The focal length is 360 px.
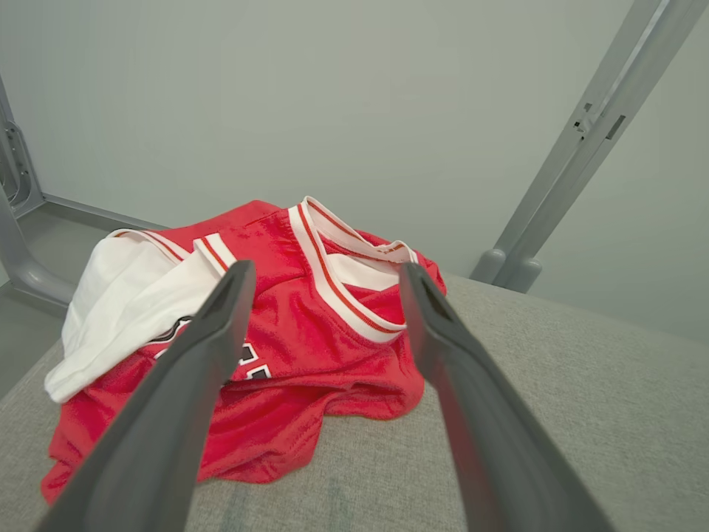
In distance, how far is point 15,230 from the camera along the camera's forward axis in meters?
0.525

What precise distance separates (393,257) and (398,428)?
4.78 inches

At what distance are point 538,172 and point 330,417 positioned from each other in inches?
20.56

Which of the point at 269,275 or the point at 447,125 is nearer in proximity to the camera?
the point at 269,275

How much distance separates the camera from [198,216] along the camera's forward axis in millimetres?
736

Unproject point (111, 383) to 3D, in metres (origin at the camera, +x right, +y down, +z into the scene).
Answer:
(-0.133, 0.065, 0.183)

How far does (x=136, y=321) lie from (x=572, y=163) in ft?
2.019

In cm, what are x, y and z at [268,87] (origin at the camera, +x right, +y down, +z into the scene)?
(-13.7, -28.7, 55.6)

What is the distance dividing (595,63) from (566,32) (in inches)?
2.32

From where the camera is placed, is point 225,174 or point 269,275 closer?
point 269,275

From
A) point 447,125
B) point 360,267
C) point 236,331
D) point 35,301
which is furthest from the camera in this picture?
point 35,301

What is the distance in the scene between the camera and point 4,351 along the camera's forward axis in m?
0.547

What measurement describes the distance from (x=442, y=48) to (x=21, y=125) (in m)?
0.838

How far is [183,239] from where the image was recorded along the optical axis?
27.4 centimetres

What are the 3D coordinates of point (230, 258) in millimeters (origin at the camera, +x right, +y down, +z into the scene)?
(-84, -5, 237)

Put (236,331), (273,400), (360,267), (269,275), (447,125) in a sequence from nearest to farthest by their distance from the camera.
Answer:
(236,331), (273,400), (269,275), (360,267), (447,125)

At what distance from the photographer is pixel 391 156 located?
23.60 inches

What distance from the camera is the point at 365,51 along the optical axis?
0.506 metres

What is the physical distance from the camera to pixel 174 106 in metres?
0.595

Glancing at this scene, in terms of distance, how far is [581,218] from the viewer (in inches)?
24.33

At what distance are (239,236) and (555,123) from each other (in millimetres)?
498

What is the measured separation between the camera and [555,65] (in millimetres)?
489

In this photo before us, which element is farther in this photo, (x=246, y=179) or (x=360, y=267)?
(x=246, y=179)
